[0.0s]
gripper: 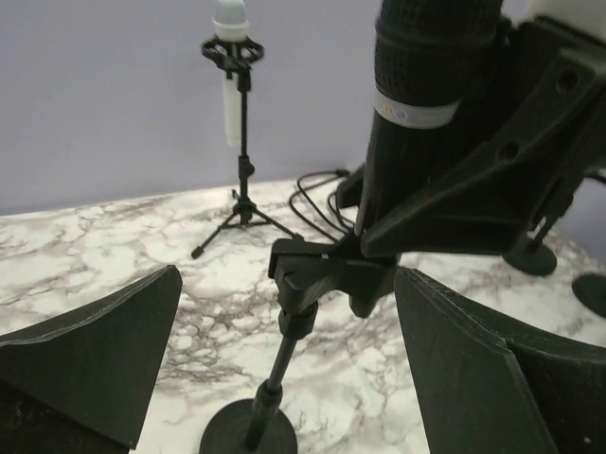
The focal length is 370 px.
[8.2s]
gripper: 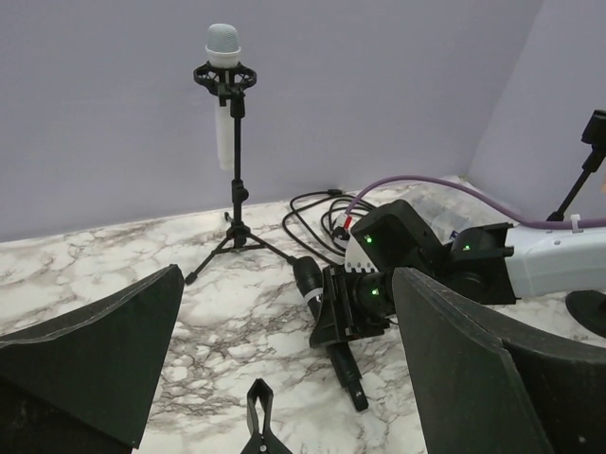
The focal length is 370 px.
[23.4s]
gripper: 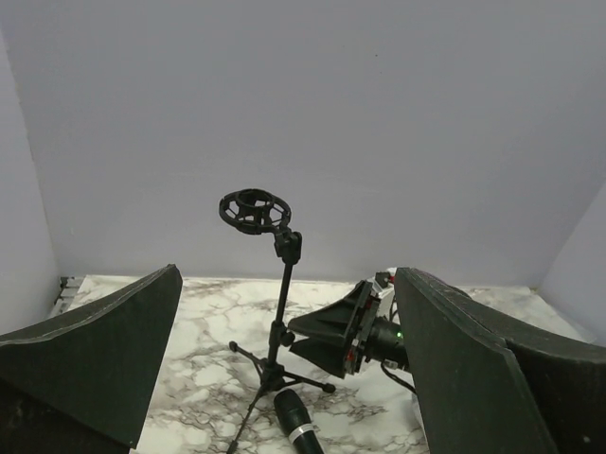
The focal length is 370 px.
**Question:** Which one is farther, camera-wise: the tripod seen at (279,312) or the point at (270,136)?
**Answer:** Farther: the point at (270,136)

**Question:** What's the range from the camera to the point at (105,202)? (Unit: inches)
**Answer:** Estimated at 27.5 in.

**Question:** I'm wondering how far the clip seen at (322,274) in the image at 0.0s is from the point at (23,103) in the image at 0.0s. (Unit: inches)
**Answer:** Best guess: 24.0 in.

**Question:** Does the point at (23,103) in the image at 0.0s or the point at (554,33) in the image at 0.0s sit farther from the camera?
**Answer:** I'd go with the point at (23,103) in the image at 0.0s.

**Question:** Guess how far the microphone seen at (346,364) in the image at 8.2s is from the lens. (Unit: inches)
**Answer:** Depth: 19.7 in.

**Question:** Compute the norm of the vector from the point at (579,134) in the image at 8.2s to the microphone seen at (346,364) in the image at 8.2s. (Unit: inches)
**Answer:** Looks like 27.9 in.

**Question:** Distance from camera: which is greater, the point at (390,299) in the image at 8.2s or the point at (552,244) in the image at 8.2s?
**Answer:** My answer is the point at (390,299) in the image at 8.2s.

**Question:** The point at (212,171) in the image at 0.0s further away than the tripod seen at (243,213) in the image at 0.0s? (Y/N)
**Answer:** Y

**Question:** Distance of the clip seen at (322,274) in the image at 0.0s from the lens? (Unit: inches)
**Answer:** About 8.5 in from the camera.

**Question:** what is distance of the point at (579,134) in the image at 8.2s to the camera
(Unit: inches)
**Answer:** Maybe 30.6 in.

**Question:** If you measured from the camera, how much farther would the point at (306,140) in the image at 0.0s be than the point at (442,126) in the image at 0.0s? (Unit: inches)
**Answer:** I'd say 25.2 in.

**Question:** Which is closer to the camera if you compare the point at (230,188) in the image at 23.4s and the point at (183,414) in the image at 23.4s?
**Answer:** I'd say the point at (183,414) in the image at 23.4s.

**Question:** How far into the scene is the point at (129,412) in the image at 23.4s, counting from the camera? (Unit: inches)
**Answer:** It's 4.1 in away.

